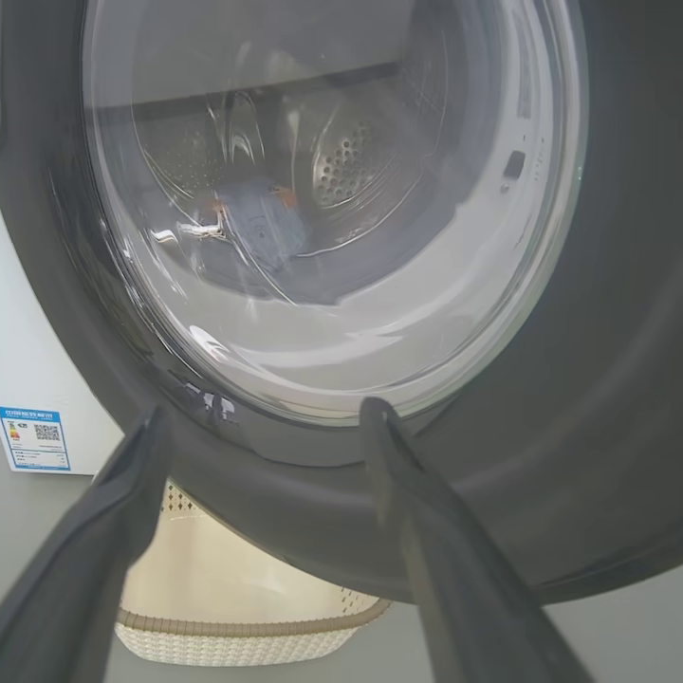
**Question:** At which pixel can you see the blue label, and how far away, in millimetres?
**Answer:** 34,439, 526 mm

